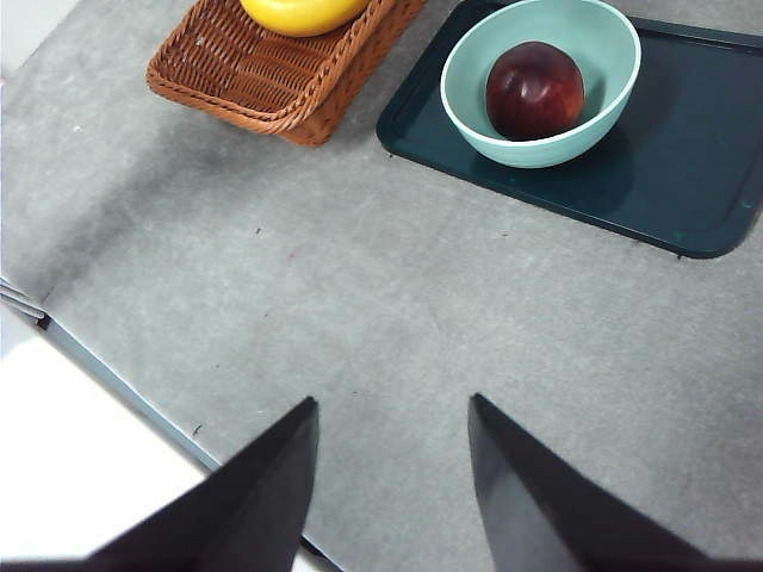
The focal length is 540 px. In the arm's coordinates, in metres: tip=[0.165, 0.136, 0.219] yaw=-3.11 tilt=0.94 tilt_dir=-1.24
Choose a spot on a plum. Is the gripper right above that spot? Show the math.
Plum: at (535, 89)
Spot straight below the gripper: (527, 514)
Offset right in the picture: about 0.041 m
Offset up in the picture: about 0.233 m
Picture right, in the arm's axes = (cos(yaw), sin(yaw)) = (cos(-3.11), sin(-3.11)) = (-1.000, -0.032)
Picture up, in the arm's axes = (-sin(yaw), cos(yaw)) = (0.032, -1.000)
Move = offset right * picture right + offset up * picture up = 0.041 * (-1.000, -0.032) + 0.233 * (0.032, -1.000) = (-0.034, -0.234) m
New position = tip + move = (0.165, 0.136) + (-0.034, -0.234) = (0.131, -0.098) m
Distance to move = sqrt((-0.034)^2 + (-0.234)^2) = 0.236 m
Lined up (within 0.02 m)? 0.236 >= 0.02, so no
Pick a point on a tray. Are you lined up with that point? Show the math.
Tray: at (698, 156)
Spot straight below the gripper: (527, 514)
Offset right in the picture: about 0.128 m
Offset up in the picture: about 0.201 m
Picture right, in the arm's axes = (cos(yaw), sin(yaw)) = (cos(-3.11), sin(-3.11)) = (-1.000, -0.032)
Picture up, in the arm's axes = (-sin(yaw), cos(yaw)) = (0.032, -1.000)
Move = offset right * picture right + offset up * picture up = 0.128 * (-1.000, -0.032) + 0.201 * (0.032, -1.000) = (-0.122, -0.205) m
New position = tip + move = (0.165, 0.136) + (-0.122, -0.205) = (0.043, -0.069) m
Distance to move = sqrt((-0.122)^2 + (-0.205)^2) = 0.239 m
Lined up (within 0.02 m)? 0.239 >= 0.02, so no
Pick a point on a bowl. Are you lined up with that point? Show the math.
Bowl: at (473, 49)
Spot straight below the gripper: (527, 514)
Offset right in the picture: about 0.006 m (measured parallel to the ground, though from here the point appears left of the landing spot)
Offset up in the picture: about 0.288 m
Picture right, in the arm's axes = (cos(yaw), sin(yaw)) = (cos(-3.11), sin(-3.11)) = (-1.000, -0.032)
Picture up, in the arm's axes = (-sin(yaw), cos(yaw)) = (0.032, -1.000)
Move = offset right * picture right + offset up * picture up = 0.006 * (-1.000, -0.032) + 0.288 * (0.032, -1.000) = (0.003, -0.288) m
New position = tip + move = (0.165, 0.136) + (0.003, -0.288) = (0.168, -0.152) m
Distance to move = sqrt(0.003^2 + (-0.288)^2) = 0.288 m
Lined up (within 0.02 m)? 0.288 >= 0.02, so no
